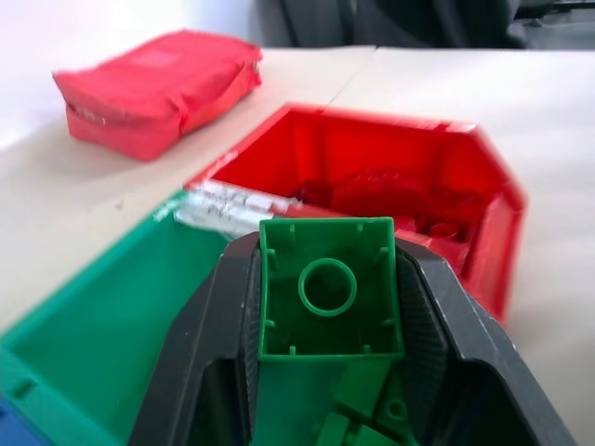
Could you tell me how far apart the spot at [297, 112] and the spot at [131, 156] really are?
around 263 millimeters
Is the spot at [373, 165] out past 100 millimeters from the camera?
yes
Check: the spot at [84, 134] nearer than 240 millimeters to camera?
no
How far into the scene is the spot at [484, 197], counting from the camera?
around 235 millimeters
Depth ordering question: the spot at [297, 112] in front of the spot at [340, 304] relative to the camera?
no
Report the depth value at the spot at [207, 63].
around 471 millimeters
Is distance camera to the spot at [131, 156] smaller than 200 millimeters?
no
